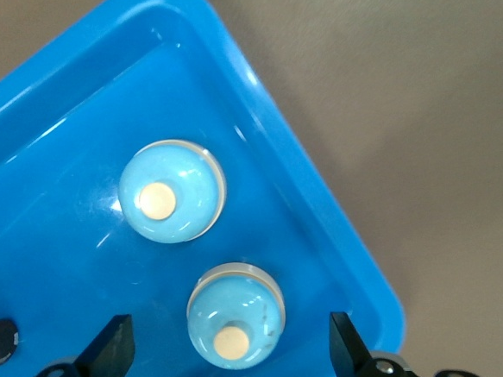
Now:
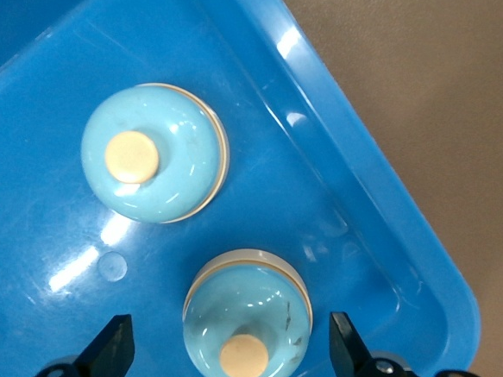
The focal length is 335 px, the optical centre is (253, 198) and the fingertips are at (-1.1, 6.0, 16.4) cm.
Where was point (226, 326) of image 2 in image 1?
[219, 320]
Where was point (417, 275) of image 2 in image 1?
[360, 288]
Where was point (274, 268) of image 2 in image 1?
[256, 278]
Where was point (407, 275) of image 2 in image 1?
[354, 287]
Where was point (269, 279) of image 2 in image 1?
[252, 286]
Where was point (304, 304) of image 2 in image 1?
[278, 305]
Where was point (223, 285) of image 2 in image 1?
[218, 290]
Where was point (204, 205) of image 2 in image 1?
[206, 230]
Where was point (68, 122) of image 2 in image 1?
[106, 163]
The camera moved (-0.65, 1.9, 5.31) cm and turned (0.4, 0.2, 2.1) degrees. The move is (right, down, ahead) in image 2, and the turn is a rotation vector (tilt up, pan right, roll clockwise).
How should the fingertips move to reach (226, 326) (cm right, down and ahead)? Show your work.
Same point in image 1: (219, 320)
Lens distortion: small
Corrected for the turn = (219, 320) rotated by (-0.4, -0.2, -2.1) degrees = (222, 324)
Parallax in x = 222 - 226 = -4 px, too small to triangulate
Estimated depth ≈ 13.9 cm
Right of the camera = (x - centre x) × depth / focal length = (226 - 253) × 13.9 / 335 = -1.1 cm
Down from the camera = (y - centre y) × depth / focal length = (326 - 198) × 13.9 / 335 = 5.3 cm
Offset = (right, down, depth) - fingertips = (-1.1, 5.3, 13.9) - (-1.1, 6.0, 16.4) = (0.0, -0.7, -2.5) cm
Would the fingertips close on that exact spot? yes
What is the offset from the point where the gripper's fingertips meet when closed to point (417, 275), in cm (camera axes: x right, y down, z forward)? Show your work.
Same point in image 1: (360, 288)
Lens distortion: small
Corrected for the turn = (360, 288) rotated by (-0.4, -0.2, -2.1) degrees = (362, 286)
Parallax in x = 362 - 417 = -55 px
Pixels from centre = 362 - 253 = 109 px
Depth = (focal length × move right - pixels from centre × move ahead) / parallax = (335 × (-0.65) - 109 × 5.31) / (-55) = (-217.75 - 578.79) / (-55) = -796.54 / (-55) = 14.5 cm
Right of the camera = (x - centre x) × depth / focal length = (417 - 253) × 14.5 / 335 = 7.1 cm
Down from the camera = (y - centre y) × depth / focal length = (275 - 198) × 14.5 / 335 = 3.3 cm
Offset = (right, down, depth) - fingertips = (7.1, 3.3, 14.5) - (-1.1, 6.0, 16.4) = (8.2, -2.7, -1.9) cm
Would the fingertips close on that exact spot? no
